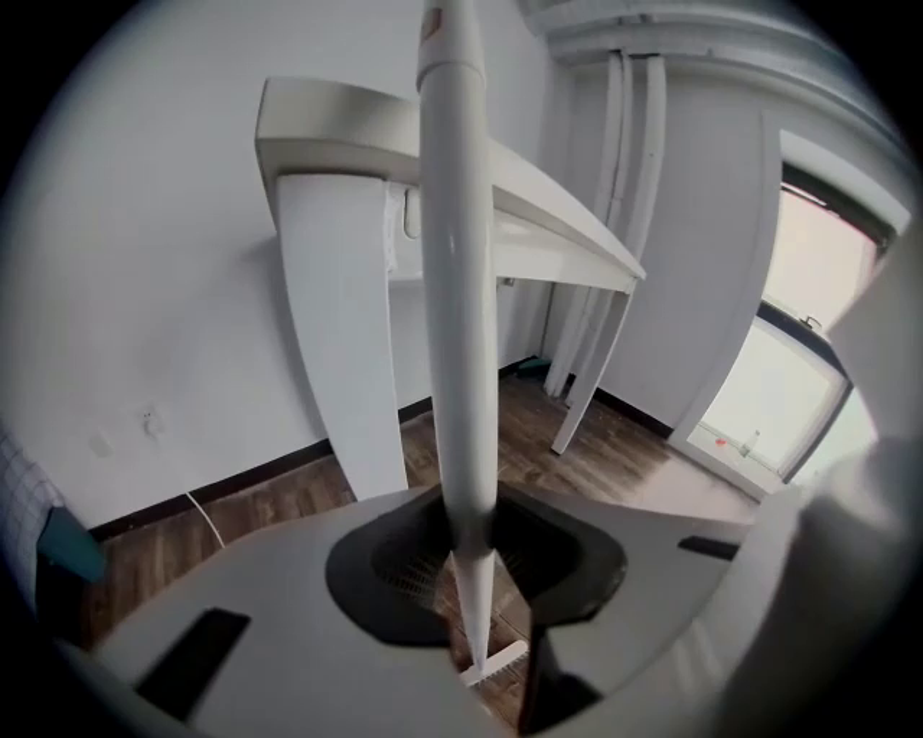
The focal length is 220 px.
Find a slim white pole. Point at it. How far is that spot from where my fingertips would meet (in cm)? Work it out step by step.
Where the fingertips would meet: at (479, 471), depth ≈ 11.0 cm
Slim white pole: at (456, 196), depth ≈ 4.8 cm
Forward = object depth - fingertip depth = 4.8 - 11.0 = -6.2 cm
Right of the fingertips ≈ -1.0 cm
Down from the fingertips ≈ -9.9 cm
Straight-line distance = √(forward² + right² + down²) = √((-6.2)² + (-1.0)² + (-9.9)²) = 11.7 cm
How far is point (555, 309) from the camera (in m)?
1.273
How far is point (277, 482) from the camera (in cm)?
58.8
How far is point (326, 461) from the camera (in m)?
0.709
